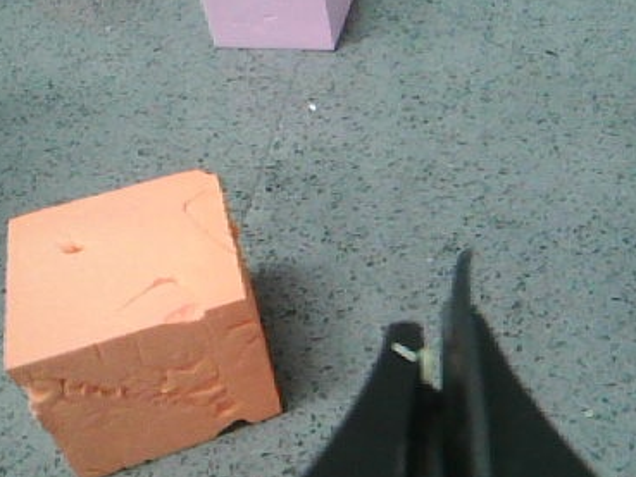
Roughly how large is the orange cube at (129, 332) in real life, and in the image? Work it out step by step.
Physical size ≈ 8.3 cm
Edge pixels: (92, 196), (164, 455)
Size in the image = sqrt((164 - 92)^2 + (455 - 196)^2) = 269 px
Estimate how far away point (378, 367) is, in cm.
9.8
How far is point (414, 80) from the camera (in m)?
0.40
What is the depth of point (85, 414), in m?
0.24
